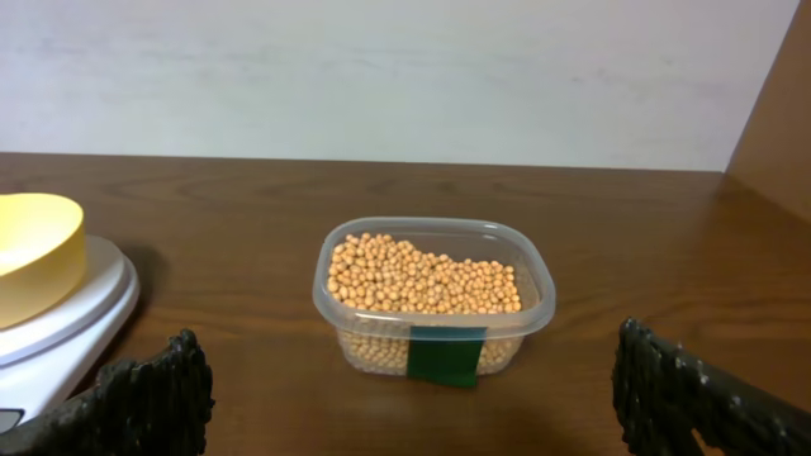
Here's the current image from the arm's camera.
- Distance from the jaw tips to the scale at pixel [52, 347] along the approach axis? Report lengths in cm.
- The scale at pixel [52, 347]: 13.7 cm.
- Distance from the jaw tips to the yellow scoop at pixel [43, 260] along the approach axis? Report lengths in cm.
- The yellow scoop at pixel [43, 260]: 15.1 cm.
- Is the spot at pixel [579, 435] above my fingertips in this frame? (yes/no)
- No.
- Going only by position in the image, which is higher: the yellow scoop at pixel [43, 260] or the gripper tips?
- The yellow scoop at pixel [43, 260] is higher in the image.
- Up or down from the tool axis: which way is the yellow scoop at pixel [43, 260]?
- Move down.
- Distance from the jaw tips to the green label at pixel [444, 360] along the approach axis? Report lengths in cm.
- The green label at pixel [444, 360]: 13.8 cm.
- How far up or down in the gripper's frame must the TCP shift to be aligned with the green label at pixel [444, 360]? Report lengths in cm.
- It's 12.2 cm down in the gripper's frame.
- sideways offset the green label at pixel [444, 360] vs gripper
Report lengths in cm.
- From here, 2.7 cm right.
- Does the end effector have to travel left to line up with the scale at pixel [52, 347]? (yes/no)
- Yes.
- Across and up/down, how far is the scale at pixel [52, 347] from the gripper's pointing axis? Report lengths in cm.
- Move 23.1 cm left and 11.3 cm down.
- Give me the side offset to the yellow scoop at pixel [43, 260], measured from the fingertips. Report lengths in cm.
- Close to 22.7 cm left.
